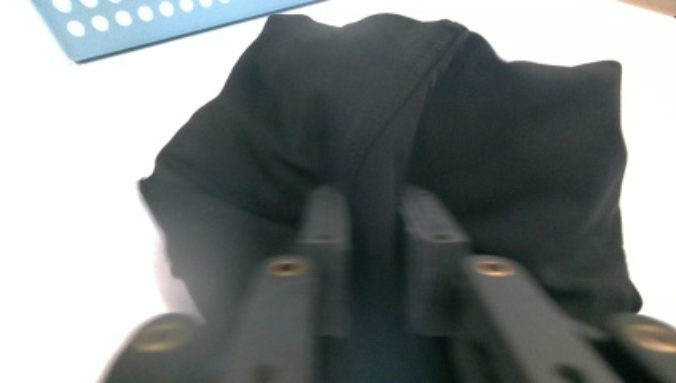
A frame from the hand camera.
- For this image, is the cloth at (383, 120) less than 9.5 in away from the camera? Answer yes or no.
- yes
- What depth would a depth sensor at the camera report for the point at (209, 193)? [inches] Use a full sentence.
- The range from the camera to the point at (209, 193) is 5.3 in.
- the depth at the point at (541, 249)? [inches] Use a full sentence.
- In camera coordinates, the point at (541, 249) has a depth of 3.9 in.
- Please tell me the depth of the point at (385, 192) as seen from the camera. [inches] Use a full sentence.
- Along the camera's viewing axis, the point at (385, 192) is 3.9 in out.
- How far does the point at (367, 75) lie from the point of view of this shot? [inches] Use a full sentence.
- From the look of it, the point at (367, 75) is 5.1 in from the camera.
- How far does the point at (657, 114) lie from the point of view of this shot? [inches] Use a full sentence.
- The distance from the camera to the point at (657, 114) is 8.3 in.
